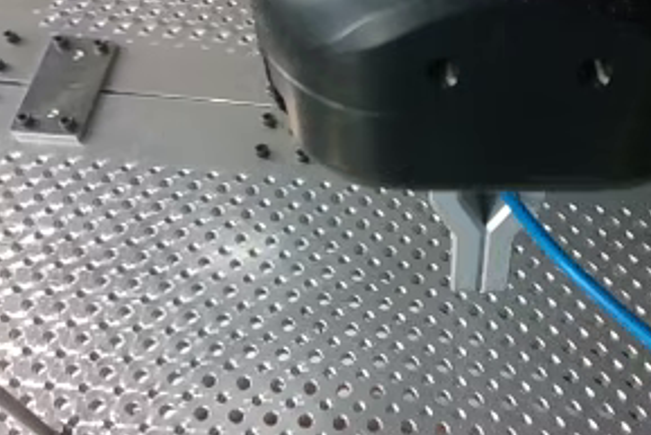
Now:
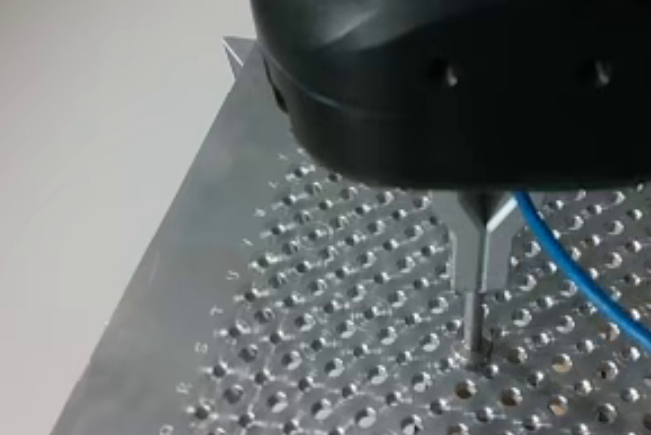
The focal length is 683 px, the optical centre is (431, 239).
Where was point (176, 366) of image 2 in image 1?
out of view
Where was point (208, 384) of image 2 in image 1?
out of view
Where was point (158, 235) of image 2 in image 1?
out of view
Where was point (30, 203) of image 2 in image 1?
out of view
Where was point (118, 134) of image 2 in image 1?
out of view
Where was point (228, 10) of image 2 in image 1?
out of view
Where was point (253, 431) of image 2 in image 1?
out of view
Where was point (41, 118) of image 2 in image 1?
out of view
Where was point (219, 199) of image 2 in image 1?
out of view
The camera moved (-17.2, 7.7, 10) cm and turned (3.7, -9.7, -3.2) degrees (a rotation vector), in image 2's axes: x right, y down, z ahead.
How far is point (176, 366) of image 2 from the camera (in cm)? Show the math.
Match in image 1: out of view, so can't triangulate
Depth ≈ 31.1 cm
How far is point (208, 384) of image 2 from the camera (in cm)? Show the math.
Match in image 1: out of view, so can't triangulate
Depth ≈ 30.5 cm
